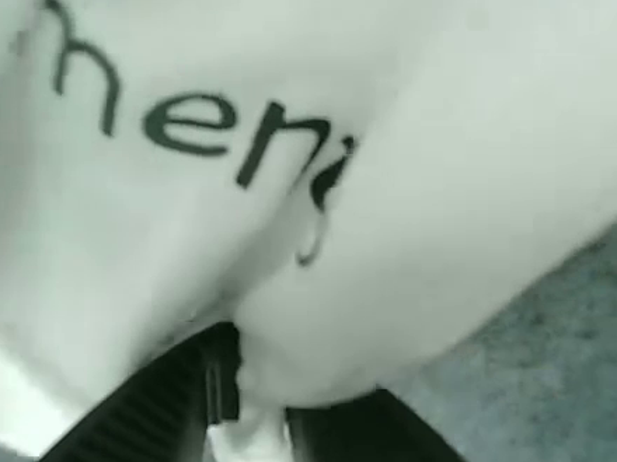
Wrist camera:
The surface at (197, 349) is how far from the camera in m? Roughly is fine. About 0.12 m
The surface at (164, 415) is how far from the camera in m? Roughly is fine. About 0.10 m
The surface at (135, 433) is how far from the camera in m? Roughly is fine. About 0.10 m
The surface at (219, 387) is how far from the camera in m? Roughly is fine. About 0.12 m
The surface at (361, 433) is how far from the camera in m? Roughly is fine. About 0.10 m
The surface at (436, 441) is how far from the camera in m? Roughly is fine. About 0.10 m
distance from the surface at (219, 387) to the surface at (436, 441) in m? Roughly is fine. About 0.04 m
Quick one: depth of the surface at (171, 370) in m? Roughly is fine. About 0.11 m
